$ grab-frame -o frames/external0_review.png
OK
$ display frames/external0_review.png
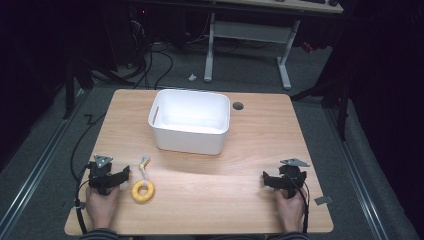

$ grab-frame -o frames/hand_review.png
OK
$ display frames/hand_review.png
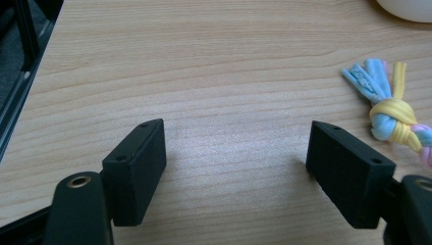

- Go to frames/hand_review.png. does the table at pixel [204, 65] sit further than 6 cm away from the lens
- Yep.
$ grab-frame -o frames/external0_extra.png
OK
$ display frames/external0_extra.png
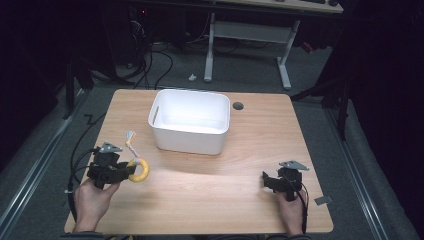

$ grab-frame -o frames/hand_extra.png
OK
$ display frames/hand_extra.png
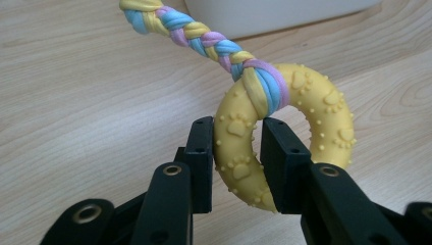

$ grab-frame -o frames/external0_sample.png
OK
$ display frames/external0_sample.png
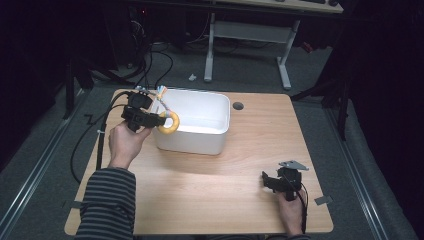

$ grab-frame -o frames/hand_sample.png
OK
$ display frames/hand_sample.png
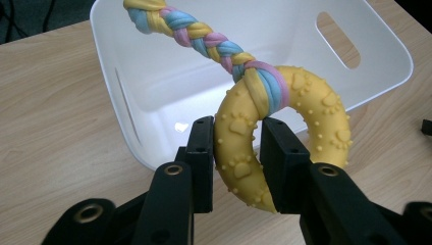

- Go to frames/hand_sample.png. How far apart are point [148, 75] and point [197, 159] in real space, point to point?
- 25.5 cm.
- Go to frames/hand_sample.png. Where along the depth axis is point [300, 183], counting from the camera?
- 7.3 cm.
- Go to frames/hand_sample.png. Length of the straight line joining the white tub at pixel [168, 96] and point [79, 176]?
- 15.1 cm.
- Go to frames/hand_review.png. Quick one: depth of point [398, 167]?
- 10.5 cm.
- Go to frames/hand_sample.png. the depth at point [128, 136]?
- 15.2 cm.
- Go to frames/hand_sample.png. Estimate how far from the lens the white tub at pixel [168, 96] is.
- 31.5 cm.
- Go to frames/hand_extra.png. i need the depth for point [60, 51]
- 22.8 cm.
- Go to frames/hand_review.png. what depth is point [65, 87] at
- 12.7 cm.
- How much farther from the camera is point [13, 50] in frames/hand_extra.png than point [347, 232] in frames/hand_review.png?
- 13.2 cm.
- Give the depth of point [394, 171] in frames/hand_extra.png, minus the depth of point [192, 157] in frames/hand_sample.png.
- 14.5 cm.
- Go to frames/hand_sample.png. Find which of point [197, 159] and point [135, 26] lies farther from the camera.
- Point [135, 26].
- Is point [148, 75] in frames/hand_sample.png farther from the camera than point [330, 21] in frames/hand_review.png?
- Yep.
